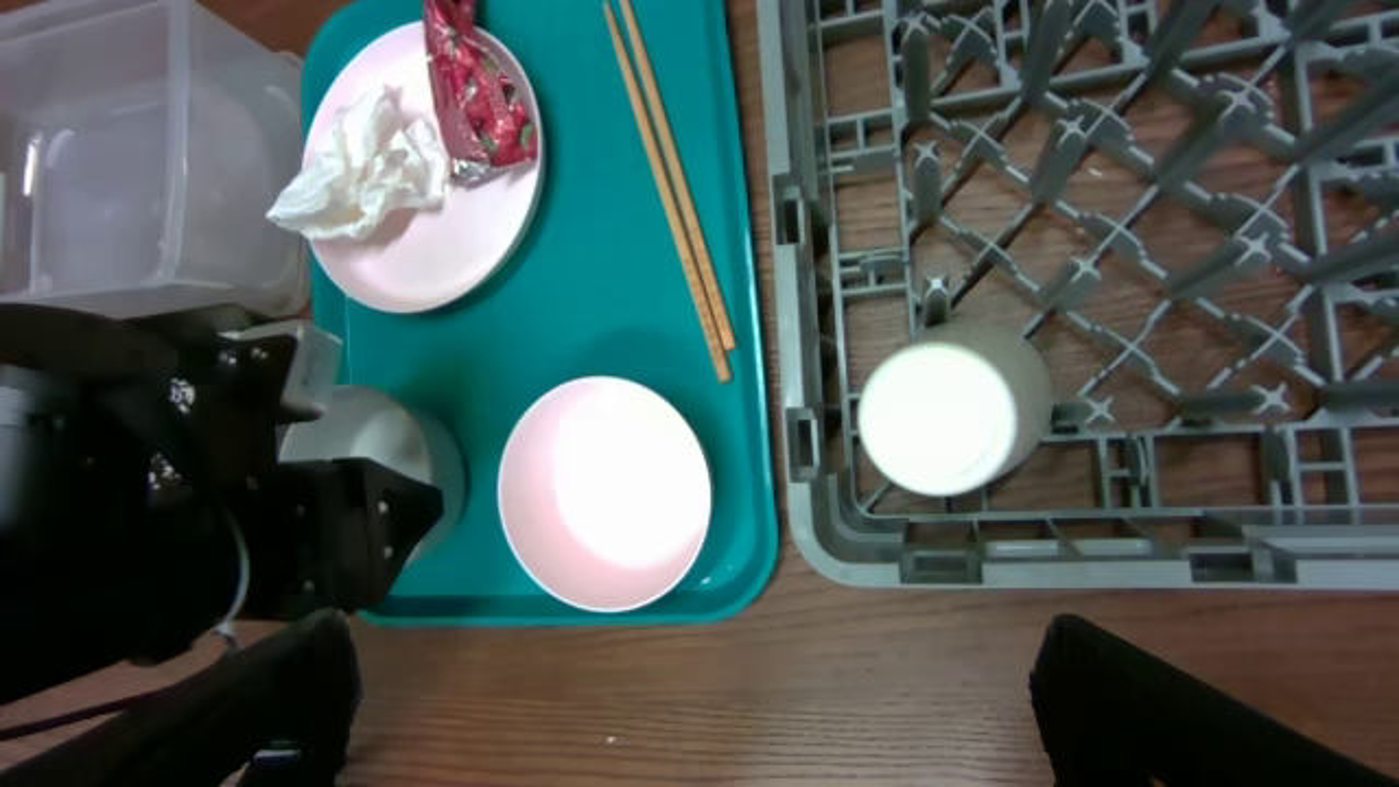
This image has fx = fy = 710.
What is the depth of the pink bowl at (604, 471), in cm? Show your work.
Physical size ≈ 12.0 cm
Opposite edges: (605, 379), (605, 611)
Size in pixels = 611 - 379 = 232 px
Distance from the camera = focal length · physical size / size in pixels = 710 · 12.0 / 232 = 36.7 cm
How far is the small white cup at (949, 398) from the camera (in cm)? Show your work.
Physical size ≈ 5.5 cm
Opposite edges: (913, 344), (1000, 475)
Size in pixels = √((1000 - 913)² + (475 - 344)²) = 157 px
Distance from the camera = focal length · physical size / size in pixels = 710 · 5.5 / 157 = 24.9 cm
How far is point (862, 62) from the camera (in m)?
0.372
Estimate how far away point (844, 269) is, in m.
0.362
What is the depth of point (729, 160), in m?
0.394
